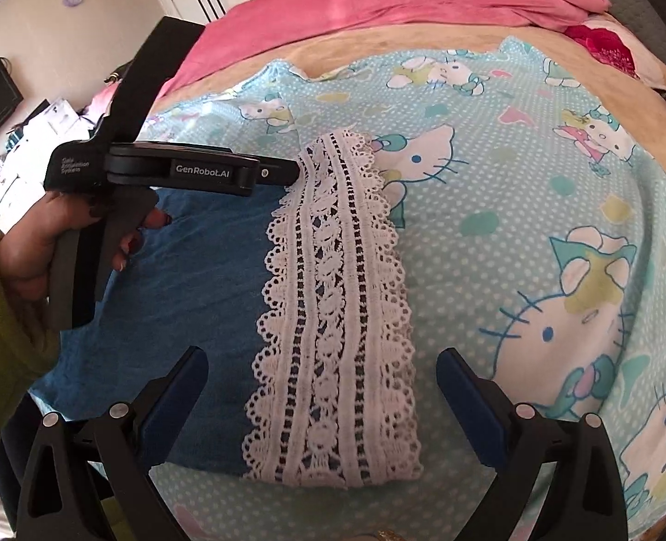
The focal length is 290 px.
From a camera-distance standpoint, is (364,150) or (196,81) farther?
(196,81)

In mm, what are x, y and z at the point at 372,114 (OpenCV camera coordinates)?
(37, -142, 229)

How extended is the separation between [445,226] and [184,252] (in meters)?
0.164

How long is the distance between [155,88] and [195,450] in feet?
0.609

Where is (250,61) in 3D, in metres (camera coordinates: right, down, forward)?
(-0.179, -0.469, 0.487)

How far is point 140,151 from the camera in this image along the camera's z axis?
0.106m

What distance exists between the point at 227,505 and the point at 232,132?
338 mm

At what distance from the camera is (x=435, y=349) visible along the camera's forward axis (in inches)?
4.43

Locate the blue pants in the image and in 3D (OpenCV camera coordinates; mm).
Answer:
(196, 310), at (-77, 23, 147)

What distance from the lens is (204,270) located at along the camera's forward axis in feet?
0.524

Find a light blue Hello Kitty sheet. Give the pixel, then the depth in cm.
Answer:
(532,209), 13.3 cm

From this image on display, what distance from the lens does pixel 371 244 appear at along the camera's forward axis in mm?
130

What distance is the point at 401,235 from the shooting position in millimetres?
149

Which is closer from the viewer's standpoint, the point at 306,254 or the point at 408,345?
the point at 408,345

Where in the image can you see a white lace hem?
(338, 319)

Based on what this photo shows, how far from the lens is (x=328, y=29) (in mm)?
490

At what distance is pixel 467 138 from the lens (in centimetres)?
17.6

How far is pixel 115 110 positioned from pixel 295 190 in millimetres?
121

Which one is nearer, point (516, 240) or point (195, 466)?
point (195, 466)

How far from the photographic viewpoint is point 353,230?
5.32 inches

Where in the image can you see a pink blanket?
(395, 5)
